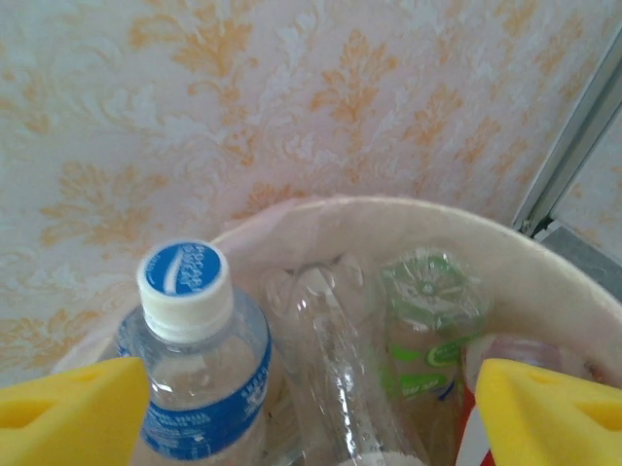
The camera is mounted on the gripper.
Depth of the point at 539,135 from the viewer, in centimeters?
around 42.5 cm
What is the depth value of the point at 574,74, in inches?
around 14.6 in
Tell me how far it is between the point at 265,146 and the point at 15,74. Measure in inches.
around 4.3 in
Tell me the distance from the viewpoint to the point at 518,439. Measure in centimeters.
around 7.7 cm
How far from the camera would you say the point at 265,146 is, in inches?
around 8.0 in
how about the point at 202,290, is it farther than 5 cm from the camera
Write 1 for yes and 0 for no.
1
